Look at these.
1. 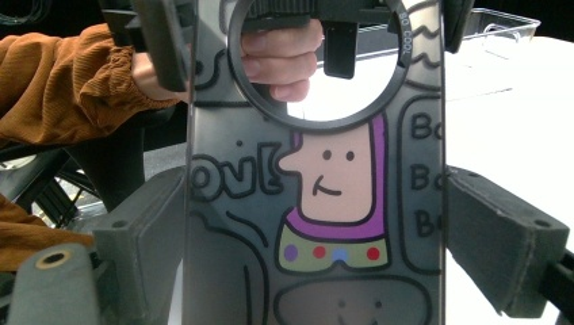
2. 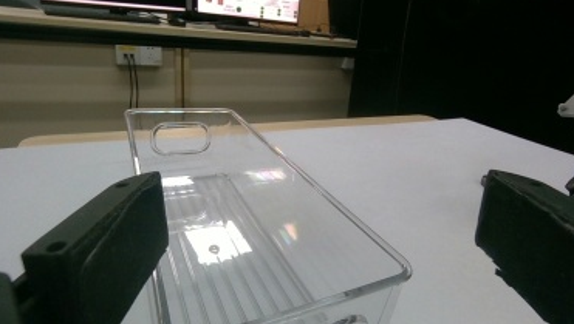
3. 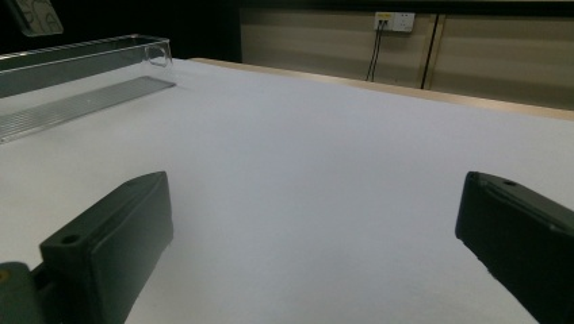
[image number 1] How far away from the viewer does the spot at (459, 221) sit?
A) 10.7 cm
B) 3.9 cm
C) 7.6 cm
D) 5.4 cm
C)
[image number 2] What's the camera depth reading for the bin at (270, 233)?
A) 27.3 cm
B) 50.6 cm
A)
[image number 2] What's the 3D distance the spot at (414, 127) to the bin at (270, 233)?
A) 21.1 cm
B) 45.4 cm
B)
